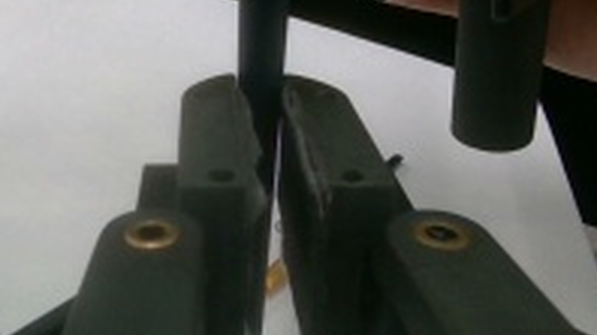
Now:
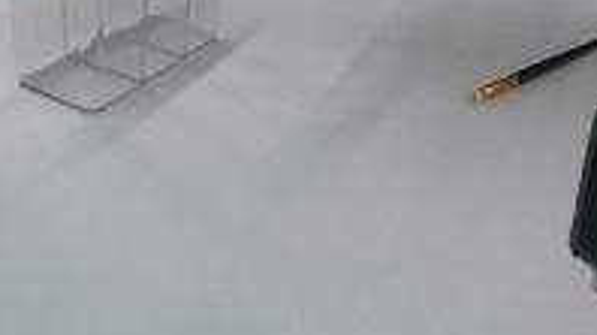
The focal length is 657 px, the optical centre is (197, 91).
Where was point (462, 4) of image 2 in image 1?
hidden
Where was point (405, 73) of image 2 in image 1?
hidden
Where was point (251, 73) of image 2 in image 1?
out of view
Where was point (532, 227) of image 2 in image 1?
out of view
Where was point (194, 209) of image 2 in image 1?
out of view
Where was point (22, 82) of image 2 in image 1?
out of view
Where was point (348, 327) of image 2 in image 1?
out of view
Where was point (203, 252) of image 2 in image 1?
out of view
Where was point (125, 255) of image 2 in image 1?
out of view
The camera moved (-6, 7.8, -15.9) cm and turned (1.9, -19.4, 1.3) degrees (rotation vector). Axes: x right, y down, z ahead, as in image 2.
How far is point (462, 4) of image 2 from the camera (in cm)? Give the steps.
Match in image 1: hidden, so can't triangulate
Depth ≈ 51.0 cm
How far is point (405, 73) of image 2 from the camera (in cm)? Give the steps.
Match in image 1: hidden, so can't triangulate
Depth ≈ 40.0 cm
